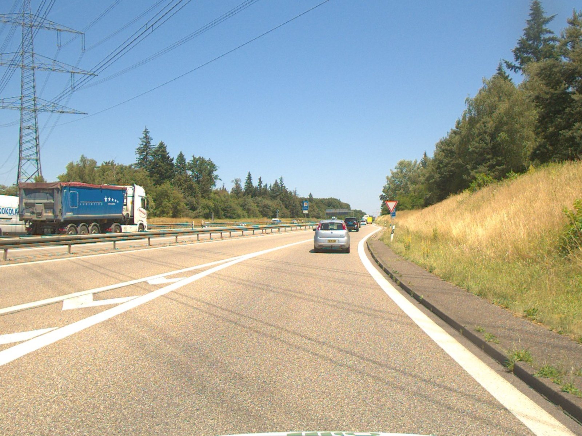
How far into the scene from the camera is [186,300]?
1087 cm

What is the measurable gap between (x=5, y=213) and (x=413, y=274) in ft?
92.4

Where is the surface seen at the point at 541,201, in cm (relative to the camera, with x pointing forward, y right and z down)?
(1898, 816, -53)

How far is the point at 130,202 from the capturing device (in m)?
40.8

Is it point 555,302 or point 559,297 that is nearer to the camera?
point 555,302

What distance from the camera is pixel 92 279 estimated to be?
1433 cm

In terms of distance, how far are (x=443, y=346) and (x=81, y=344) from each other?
4359 millimetres

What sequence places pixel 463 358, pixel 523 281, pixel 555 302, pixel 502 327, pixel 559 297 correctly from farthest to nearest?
pixel 523 281, pixel 559 297, pixel 555 302, pixel 502 327, pixel 463 358

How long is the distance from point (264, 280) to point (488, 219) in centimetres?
1152

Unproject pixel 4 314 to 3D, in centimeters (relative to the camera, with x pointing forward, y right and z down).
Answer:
(913, -440, 141)

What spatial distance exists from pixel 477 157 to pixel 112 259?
6636 cm

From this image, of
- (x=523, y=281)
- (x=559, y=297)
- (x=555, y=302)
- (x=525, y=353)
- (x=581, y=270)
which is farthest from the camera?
(x=523, y=281)

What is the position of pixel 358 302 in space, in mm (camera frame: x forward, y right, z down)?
(11000, 1273, 1512)

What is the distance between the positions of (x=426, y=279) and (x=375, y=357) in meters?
7.65

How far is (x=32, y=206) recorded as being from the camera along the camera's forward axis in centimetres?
3117

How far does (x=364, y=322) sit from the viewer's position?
29.3 feet

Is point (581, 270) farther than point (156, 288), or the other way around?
point (156, 288)

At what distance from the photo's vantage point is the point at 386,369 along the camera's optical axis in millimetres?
6057

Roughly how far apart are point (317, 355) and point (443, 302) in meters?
4.43

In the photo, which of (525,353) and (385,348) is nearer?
(525,353)

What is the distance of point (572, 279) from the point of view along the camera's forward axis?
402 inches

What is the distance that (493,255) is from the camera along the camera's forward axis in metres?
16.8

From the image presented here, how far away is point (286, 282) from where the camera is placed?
14279mm
